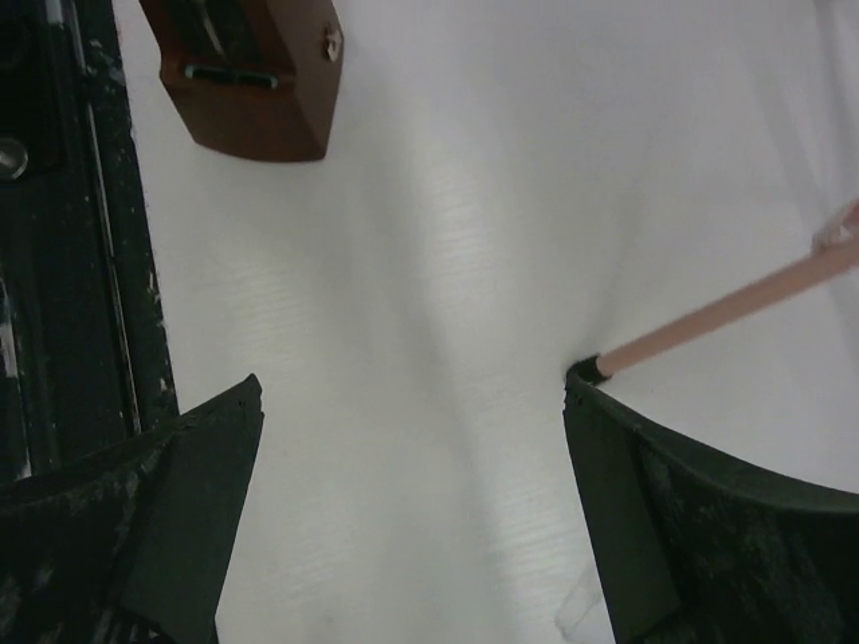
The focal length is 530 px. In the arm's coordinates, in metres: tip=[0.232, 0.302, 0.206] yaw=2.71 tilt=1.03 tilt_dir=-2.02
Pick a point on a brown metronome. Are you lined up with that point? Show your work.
Brown metronome: at (251, 67)
Where the gripper would land if lowered vertically: (416, 403)
Error right in the picture: about -0.091 m
Error up in the picture: about 0.185 m
Picture right, in the arm's axes = (cos(yaw), sin(yaw)) = (cos(2.71), sin(2.71)) = (-0.908, 0.418)
Picture up, in the arm's axes = (-sin(yaw), cos(yaw)) = (-0.418, -0.908)
Move = error right * picture right + error up * picture up = -0.091 * (-0.908, 0.418) + 0.185 * (-0.418, -0.908) = (0.005, -0.206) m
New position = tip + move = (0.232, 0.302) + (0.005, -0.206) = (0.237, 0.096) m
Distance to move = sqrt(0.005^2 + (-0.206)^2) = 0.206 m
Lined up (within 0.02 m)? 0.206 >= 0.02, so no
